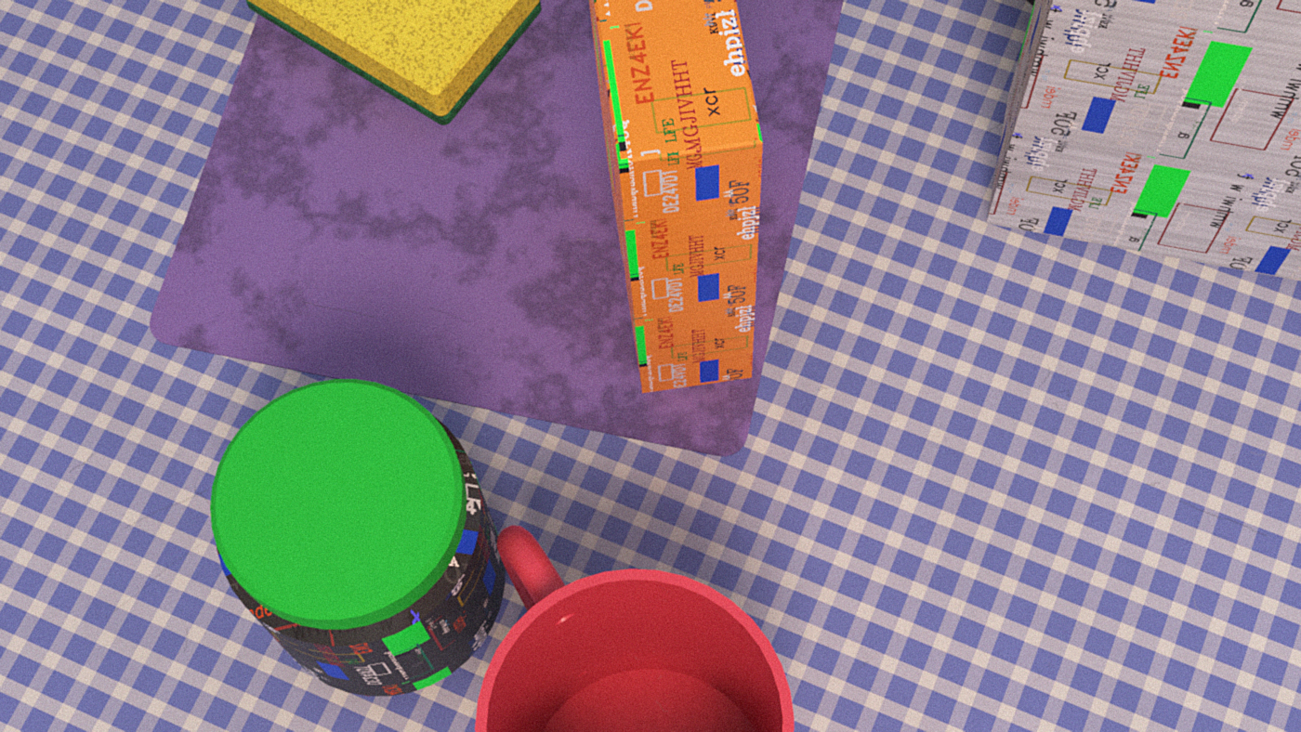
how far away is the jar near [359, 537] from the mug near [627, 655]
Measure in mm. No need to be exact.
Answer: 104
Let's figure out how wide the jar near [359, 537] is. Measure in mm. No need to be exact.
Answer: 78
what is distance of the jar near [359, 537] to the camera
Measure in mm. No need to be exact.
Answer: 528
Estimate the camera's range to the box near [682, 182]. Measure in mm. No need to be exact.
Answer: 503
